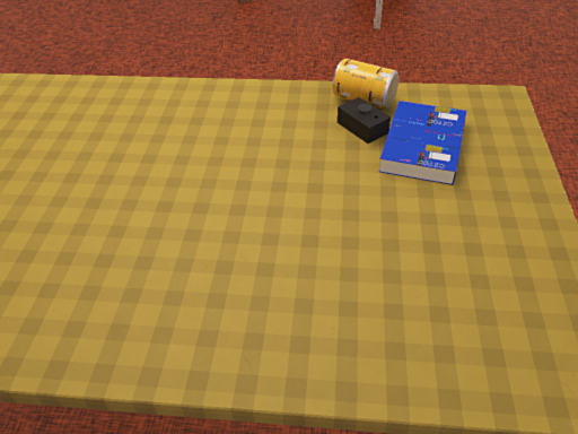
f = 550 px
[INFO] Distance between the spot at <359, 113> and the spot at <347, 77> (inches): 3.5 inches
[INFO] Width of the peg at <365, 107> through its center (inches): 1.0 inches
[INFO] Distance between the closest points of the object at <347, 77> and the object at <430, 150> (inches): 0.8 inches
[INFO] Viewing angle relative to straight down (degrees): 46 degrees
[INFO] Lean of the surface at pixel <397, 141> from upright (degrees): 90 degrees
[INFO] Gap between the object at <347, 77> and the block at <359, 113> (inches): 0.3 inches
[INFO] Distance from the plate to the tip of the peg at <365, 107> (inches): 0.3 inches
